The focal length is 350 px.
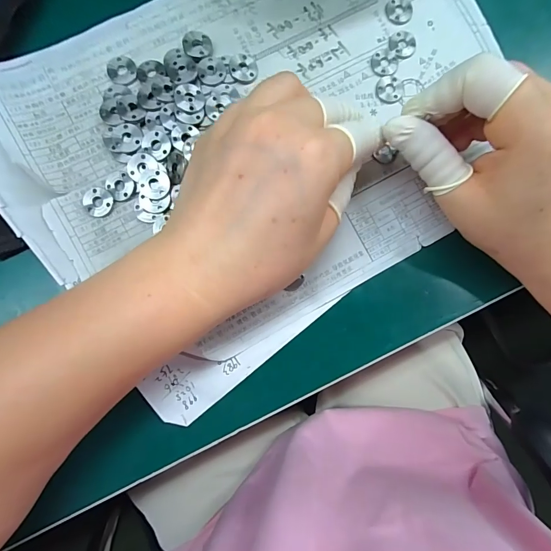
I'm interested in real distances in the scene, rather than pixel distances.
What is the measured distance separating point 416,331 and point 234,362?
0.111m

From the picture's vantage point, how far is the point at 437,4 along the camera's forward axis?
22.3 centimetres

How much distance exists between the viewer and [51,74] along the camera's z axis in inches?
8.43

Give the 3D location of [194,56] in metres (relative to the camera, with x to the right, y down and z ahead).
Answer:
(-0.047, -0.129, 0.213)

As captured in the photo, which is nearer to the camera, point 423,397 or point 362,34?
point 362,34

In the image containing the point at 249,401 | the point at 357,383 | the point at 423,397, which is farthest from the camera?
the point at 357,383

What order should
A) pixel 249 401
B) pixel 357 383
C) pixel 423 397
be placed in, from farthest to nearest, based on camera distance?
pixel 357 383 > pixel 423 397 > pixel 249 401

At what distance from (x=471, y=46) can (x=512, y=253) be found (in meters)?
0.142

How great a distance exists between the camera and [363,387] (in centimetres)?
42.1

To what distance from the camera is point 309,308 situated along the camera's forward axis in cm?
20.7

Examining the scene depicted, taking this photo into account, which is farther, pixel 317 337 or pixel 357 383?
pixel 357 383

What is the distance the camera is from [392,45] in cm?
22.1

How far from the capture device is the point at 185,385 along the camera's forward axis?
202 millimetres

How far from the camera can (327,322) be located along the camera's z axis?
8.14 inches

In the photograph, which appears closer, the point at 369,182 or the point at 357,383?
the point at 369,182

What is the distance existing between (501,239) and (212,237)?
0.142m

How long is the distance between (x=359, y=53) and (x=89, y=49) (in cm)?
16.3

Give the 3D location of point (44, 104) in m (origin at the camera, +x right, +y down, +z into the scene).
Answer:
(-0.132, -0.098, 0.213)

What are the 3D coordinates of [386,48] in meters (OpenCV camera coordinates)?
(0.071, -0.142, 0.221)

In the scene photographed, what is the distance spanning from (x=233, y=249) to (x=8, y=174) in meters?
0.148

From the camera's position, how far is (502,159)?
0.150 m

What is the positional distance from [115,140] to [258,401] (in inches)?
6.71

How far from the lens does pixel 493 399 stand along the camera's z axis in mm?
406
